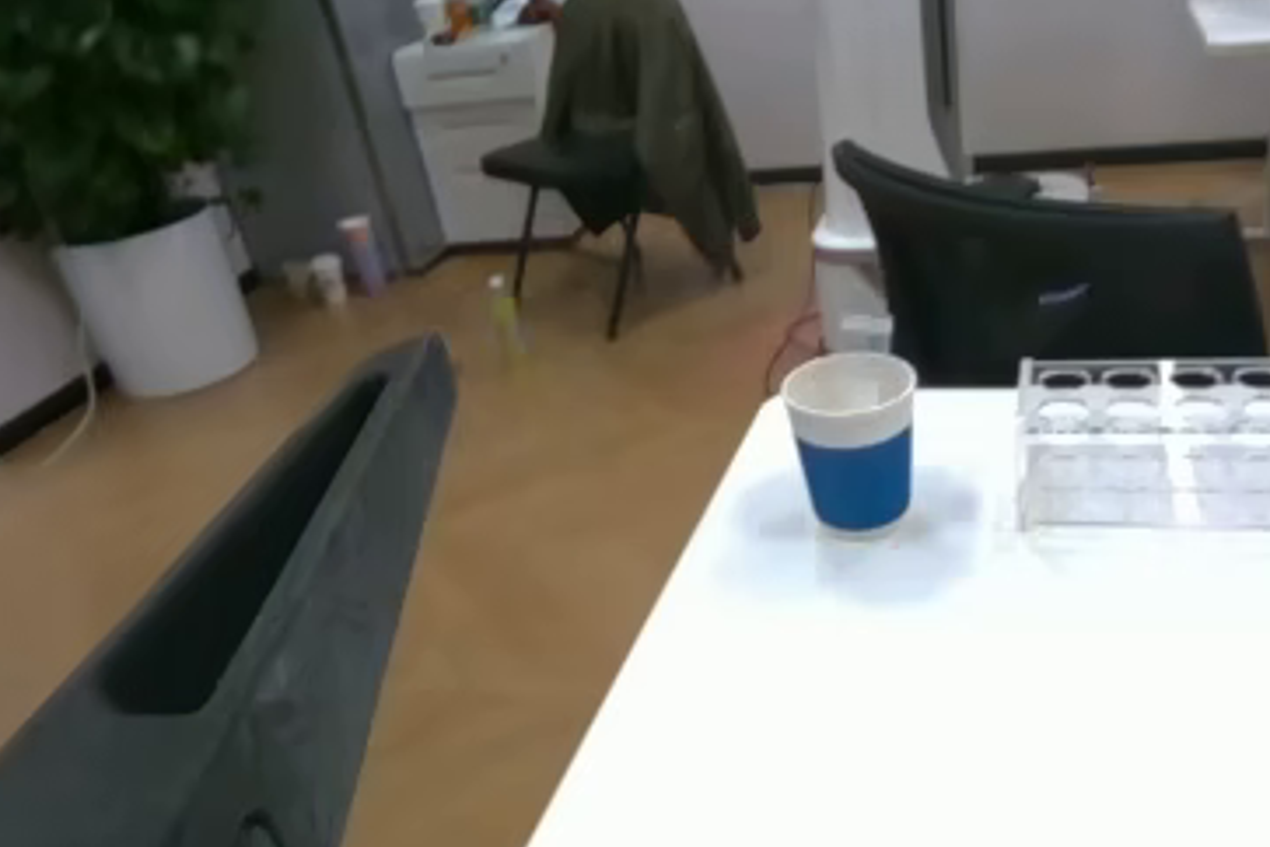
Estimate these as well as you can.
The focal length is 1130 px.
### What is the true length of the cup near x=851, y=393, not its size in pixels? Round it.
10cm

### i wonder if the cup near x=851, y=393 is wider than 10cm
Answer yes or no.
no

